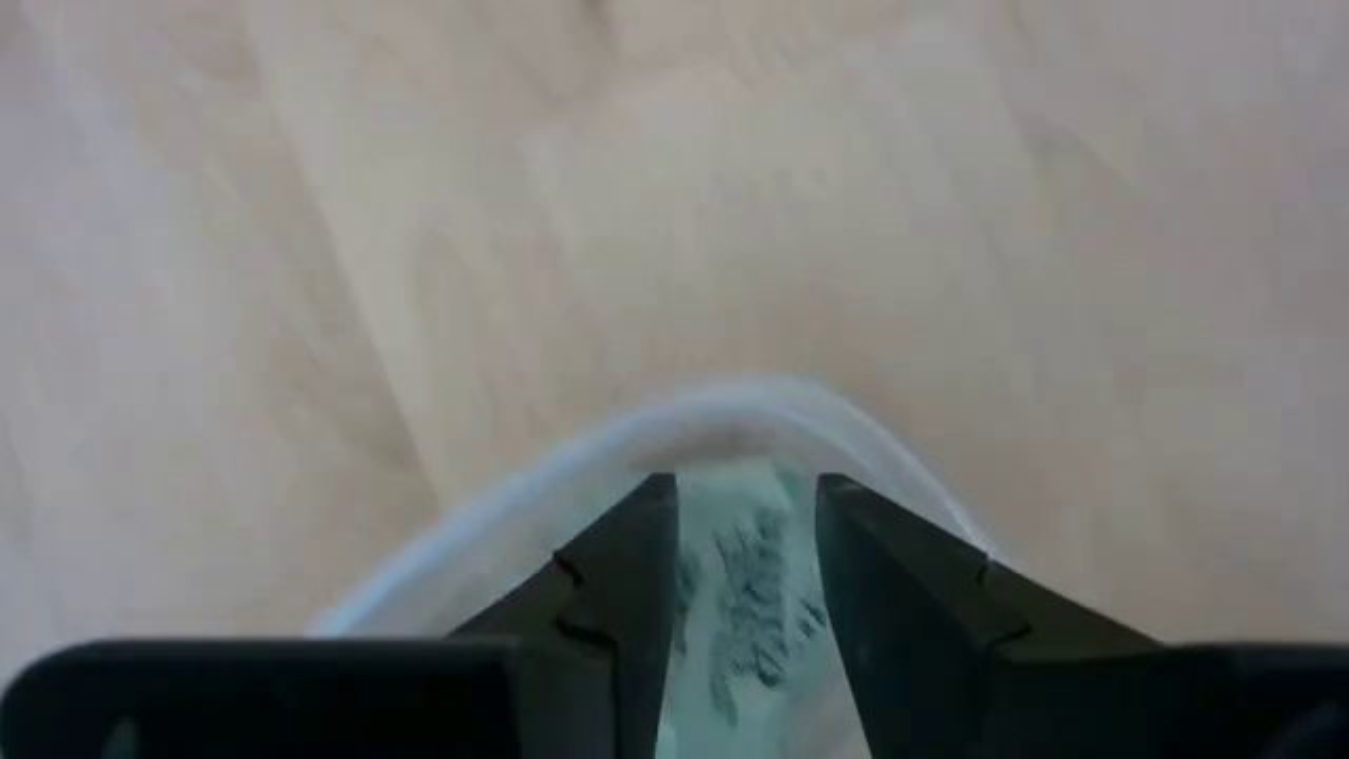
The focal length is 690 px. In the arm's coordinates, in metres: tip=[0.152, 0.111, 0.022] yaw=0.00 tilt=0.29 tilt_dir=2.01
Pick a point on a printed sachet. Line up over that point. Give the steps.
Printed sachet: at (740, 599)
Where the gripper would land: (749, 461)
Gap right in the picture ≈ -0.001 m
Gap up in the picture ≈ -0.027 m
Picture right, in the arm's axes = (cos(yaw), sin(yaw)) = (cos(0.00), sin(0.00)) = (1.000, 0.000)
Picture up, in the arm's axes = (-sin(yaw), cos(yaw)) = (0.000, 1.000)
Move = gap right × picture right + gap up × picture up = -0.001 × (1.000, 0.000) + (-0.027) × (0.000, 1.000) = (-0.001, -0.027) m
New position = tip + move = (0.152, 0.111) + (-0.001, -0.027) = (0.151, 0.084) m
Length of the move = √((-0.001)² + (-0.027)²) = 0.027 m
Lined up already (within 0.02 m)? 0.027 ≥ 0.02, so no
